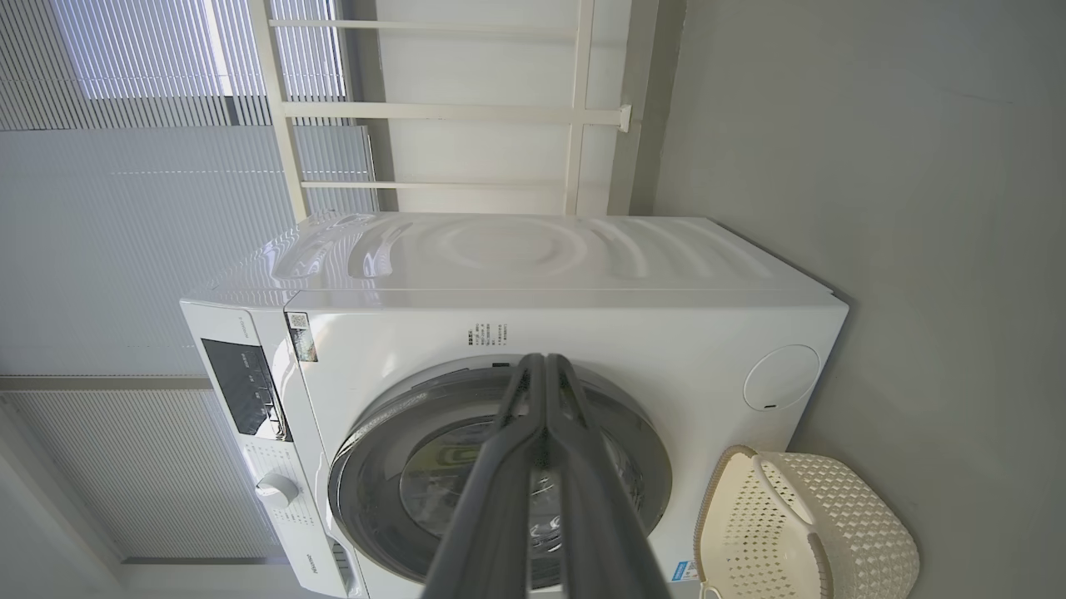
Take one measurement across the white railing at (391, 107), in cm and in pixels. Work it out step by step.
Actual size ≈ 80.5 cm
Edges: (270, 110), (585, 103)
Apparent size = √((585 − 270)² + (110 − 103)²) = 315 px
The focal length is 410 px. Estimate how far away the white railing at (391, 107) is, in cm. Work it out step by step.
Distance from the camera = focal length × actual size ÷ apparent size = 410 × 80.5 ÷ 315 = 104.8 cm
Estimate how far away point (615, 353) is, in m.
0.487
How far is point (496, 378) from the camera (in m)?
0.446
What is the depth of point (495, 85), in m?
1.093
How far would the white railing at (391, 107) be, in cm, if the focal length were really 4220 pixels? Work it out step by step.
Distance from the camera = focal length × actual size ÷ apparent size = 4220 × 80.5 ÷ 315 = 1078.4 cm
